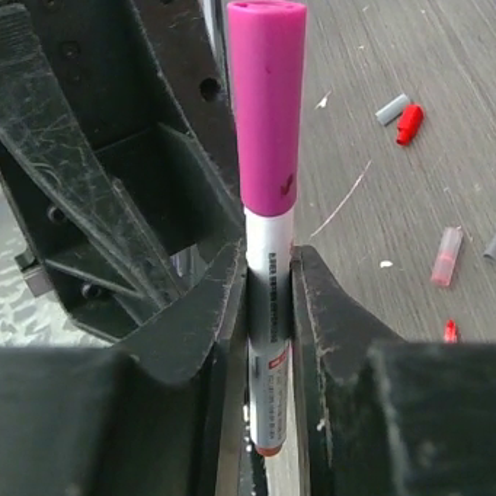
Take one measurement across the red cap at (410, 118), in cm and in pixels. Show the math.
Actual size ≈ 3.5 cm
Endpoints: (399, 142), (418, 104)
Apparent size = √((418 − 399)² + (142 − 104)²) = 42 px
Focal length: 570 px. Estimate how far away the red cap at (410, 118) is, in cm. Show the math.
Depth = focal length × actual size ÷ apparent size = 570 × 3.5 ÷ 42 = 47.5 cm
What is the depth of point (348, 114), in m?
0.514
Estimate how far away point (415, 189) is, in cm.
43.4
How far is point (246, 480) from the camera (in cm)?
37.8
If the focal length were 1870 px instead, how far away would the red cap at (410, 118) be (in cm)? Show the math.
Depth = focal length × actual size ÷ apparent size = 1870 × 3.5 ÷ 42 = 155.8 cm
